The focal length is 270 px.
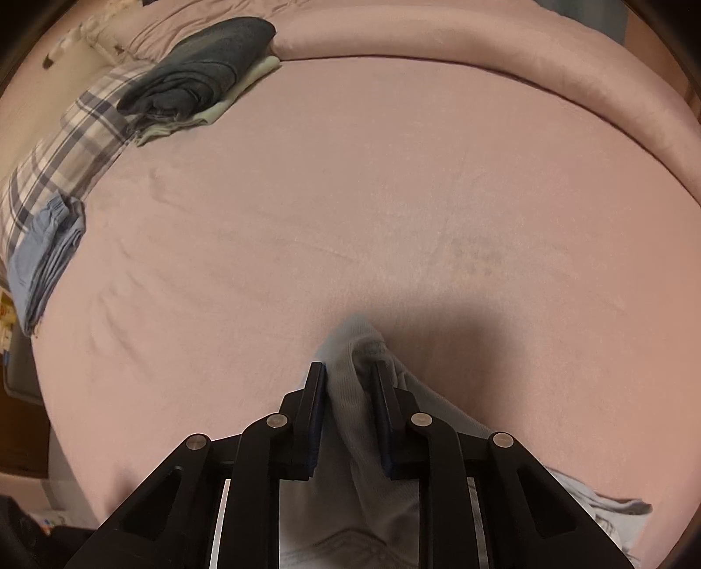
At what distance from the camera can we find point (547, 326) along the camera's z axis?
0.368 ft

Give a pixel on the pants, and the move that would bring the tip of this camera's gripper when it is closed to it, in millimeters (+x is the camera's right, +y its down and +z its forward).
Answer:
(350, 420), offset (-1, 8, -37)

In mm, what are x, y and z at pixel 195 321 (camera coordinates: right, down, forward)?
(-98, 15, 153)

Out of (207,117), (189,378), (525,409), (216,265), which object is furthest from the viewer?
(207,117)

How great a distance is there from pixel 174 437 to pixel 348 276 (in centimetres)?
14.4

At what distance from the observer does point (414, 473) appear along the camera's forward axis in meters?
0.06

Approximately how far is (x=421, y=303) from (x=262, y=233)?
0.11 m

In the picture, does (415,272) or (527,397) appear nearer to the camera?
(527,397)

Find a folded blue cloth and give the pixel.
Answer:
(44, 254)

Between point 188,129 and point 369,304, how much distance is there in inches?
15.02

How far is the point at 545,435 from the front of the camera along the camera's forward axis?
0.302 ft

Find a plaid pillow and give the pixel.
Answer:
(65, 153)

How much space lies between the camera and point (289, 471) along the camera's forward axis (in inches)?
2.39

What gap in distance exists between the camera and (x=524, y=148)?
6.35 inches

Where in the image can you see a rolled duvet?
(482, 39)

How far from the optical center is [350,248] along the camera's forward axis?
152 millimetres

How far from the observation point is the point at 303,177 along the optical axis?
0.18m

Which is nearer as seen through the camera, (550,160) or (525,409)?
(525,409)

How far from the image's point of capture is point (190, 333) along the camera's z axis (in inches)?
5.91

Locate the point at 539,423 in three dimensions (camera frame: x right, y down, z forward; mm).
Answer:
(90, 60, 95)

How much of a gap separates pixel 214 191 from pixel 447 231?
190 mm
